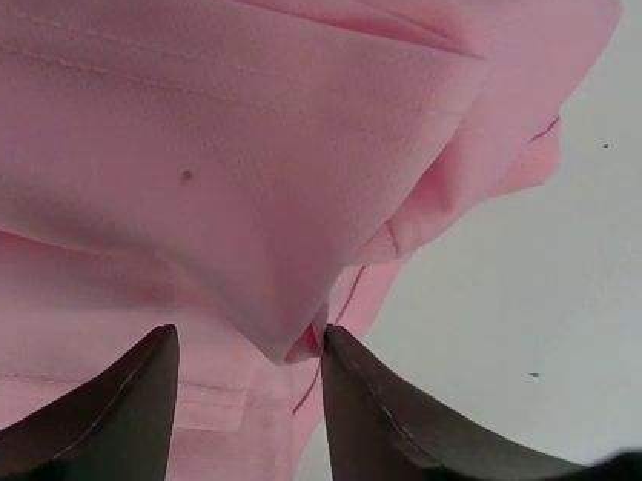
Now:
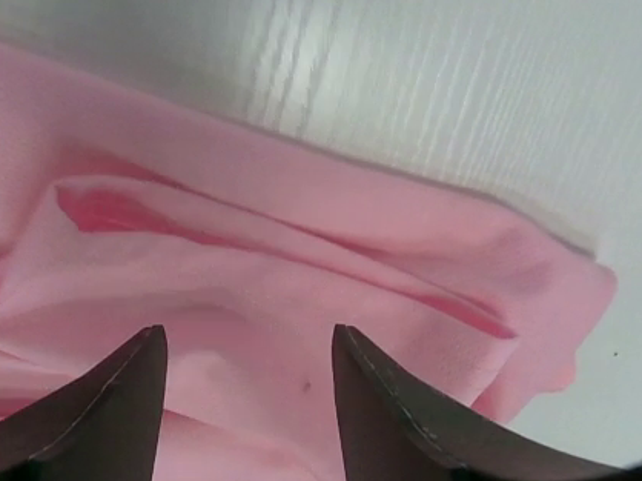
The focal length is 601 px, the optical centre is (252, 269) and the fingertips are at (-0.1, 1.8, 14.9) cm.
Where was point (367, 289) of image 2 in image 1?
[258, 14]
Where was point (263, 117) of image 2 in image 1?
out of view
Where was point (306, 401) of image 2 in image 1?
[188, 196]
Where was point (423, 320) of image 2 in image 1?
[343, 54]
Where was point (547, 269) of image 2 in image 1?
out of view
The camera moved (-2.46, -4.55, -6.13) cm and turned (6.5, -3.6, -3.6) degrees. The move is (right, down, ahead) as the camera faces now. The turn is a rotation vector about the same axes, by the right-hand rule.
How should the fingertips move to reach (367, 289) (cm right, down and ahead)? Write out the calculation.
Same point in image 1: (258, 14)
Lens distortion: small
Corrected for the turn = (258, 14) rotated by (-6.5, 3.6, 3.6) degrees = (308, 92)
Shift in y = 92 - 289 = -197 px
Pixels from centre = 92 - 269 = -177 px
Depth = (focal length × move down - pixels from centre × move ahead) / shift = (601 × (-4.55) - (-177) × (-6.13)) / (-197) = (-2734.55 - 1085.01) / (-197) = -3819.56 / (-197) = 19.4 cm
Right of the camera = (x - centre x) × depth / focal length = (367 - 252) × 19.4 / 601 = 3.7 cm
Down from the camera = (y - centre y) × depth / focal length = (289 - 269) × 19.4 / 601 = 0.6 cm
From the fingertips = (right, down, depth) - fingertips = (3.7, 0.6, 19.4) - (-0.1, 1.8, 14.9) = (3.8, -1.2, 4.5) cm
If I closed now, would that point be between the fingertips? no
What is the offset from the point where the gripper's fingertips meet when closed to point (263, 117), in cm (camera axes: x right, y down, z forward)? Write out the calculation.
Same point in image 1: out of view, so can't triangulate
Depth ≈ 17.2 cm
Right of the camera = (x - centre x) × depth / focal length = (263 - 252) × 17.2 / 601 = 0.3 cm
Down from the camera = (y - centre y) × depth / focal length = (117 - 269) × 17.2 / 601 = -4.4 cm
From the fingertips = (right, down, depth) - fingertips = (0.3, -4.4, 17.2) - (-0.1, 1.8, 14.9) = (0.4, -6.2, 2.3) cm
If I closed now, would that point be between the fingertips? no
